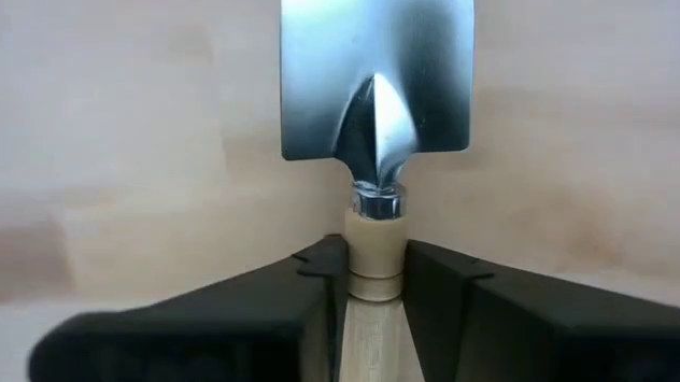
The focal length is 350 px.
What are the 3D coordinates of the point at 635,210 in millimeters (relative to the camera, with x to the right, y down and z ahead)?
(93, 6, 109)

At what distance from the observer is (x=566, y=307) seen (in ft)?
0.155

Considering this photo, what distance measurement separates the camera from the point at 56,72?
11.3cm

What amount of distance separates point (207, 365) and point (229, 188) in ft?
0.287

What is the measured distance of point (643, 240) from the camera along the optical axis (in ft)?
0.364

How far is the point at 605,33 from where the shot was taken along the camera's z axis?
0.099 metres

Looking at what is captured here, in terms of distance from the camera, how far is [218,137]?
11.4 cm

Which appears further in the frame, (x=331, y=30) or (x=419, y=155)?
(x=419, y=155)

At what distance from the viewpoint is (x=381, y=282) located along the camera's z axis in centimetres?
9.5

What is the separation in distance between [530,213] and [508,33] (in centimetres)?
5.5

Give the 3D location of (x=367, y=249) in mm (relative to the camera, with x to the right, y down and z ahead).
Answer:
(7, 15, 92)

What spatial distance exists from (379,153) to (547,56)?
0.198ft

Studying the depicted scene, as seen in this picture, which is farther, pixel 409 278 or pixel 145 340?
pixel 409 278

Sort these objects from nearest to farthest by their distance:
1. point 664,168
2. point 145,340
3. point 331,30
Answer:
point 145,340, point 331,30, point 664,168

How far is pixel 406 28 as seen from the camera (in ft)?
0.274

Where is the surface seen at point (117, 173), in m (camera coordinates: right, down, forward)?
(-0.076, -0.006, 0.120)

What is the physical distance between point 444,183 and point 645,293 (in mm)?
77

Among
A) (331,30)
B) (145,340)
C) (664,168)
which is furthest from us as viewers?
(664,168)

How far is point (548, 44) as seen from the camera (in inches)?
3.97

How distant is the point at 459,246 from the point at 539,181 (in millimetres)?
32

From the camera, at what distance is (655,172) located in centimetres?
10.6

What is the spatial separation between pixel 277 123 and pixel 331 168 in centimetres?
2.3
